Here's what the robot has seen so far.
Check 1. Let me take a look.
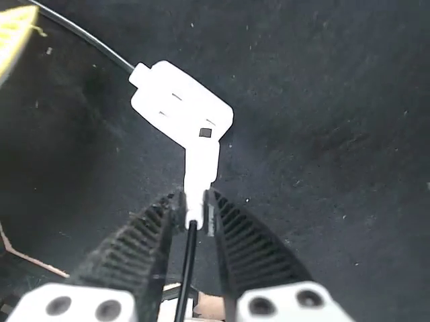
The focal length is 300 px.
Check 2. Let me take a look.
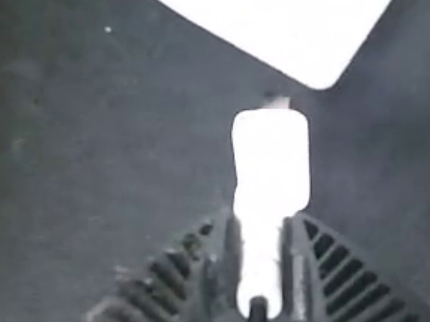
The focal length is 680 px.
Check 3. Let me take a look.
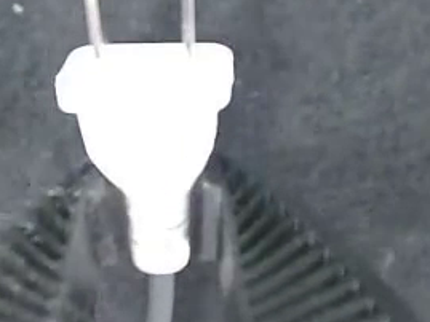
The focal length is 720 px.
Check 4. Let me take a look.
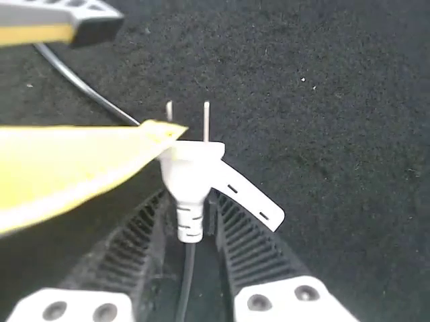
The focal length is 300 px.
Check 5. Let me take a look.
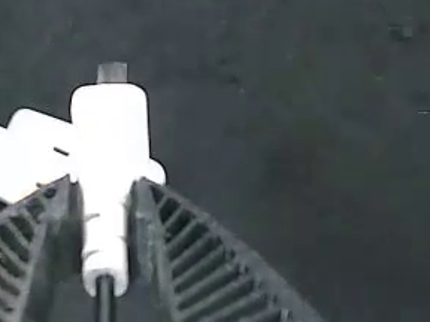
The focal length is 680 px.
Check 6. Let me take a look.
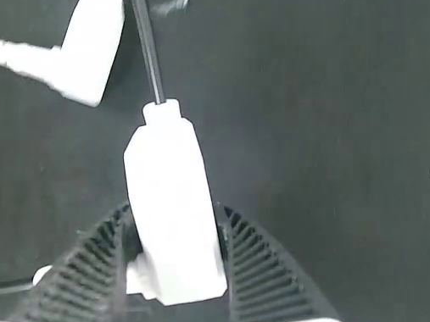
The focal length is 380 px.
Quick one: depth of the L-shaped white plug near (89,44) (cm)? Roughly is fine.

19

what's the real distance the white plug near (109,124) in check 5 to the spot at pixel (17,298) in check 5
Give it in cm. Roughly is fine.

4

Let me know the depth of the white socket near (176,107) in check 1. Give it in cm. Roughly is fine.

15

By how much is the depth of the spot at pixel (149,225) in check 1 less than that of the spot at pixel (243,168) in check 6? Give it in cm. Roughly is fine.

12

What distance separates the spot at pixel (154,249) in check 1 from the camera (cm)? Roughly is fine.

9

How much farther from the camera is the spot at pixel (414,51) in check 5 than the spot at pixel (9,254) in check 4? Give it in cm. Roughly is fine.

8

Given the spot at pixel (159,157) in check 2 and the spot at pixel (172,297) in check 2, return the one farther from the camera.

spot at pixel (159,157) in check 2

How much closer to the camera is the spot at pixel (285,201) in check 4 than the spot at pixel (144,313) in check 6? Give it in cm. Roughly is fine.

4

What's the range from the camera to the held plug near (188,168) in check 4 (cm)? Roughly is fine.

12

